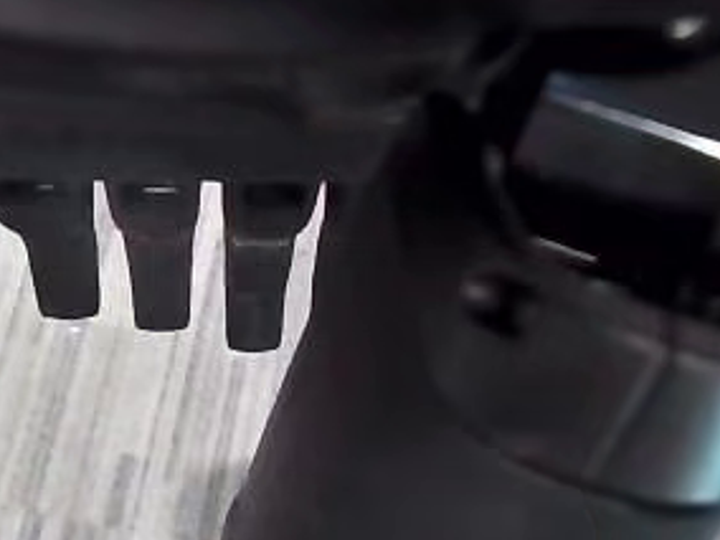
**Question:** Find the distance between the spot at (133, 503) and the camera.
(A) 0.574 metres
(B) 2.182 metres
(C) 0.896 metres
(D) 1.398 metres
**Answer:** (A)

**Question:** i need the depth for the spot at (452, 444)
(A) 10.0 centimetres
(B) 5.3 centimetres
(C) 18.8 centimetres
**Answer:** (B)

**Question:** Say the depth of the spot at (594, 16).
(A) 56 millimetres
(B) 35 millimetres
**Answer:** (A)

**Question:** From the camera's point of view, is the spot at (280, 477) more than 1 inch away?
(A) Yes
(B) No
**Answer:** (A)

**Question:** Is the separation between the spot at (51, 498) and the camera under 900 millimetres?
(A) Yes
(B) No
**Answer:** (A)

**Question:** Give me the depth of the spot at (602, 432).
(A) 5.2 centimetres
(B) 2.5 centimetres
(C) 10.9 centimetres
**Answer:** (A)

